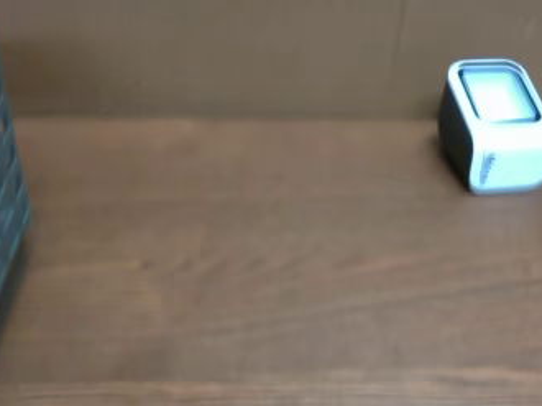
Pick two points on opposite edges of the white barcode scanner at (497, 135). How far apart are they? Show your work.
Physical span ~ 14.3 cm
Opposite edges: (497, 59), (497, 193)
Span in the image = 193 - 59 = 134 px
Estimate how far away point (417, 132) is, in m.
0.627
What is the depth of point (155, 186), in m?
0.523
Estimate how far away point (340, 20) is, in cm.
57.6
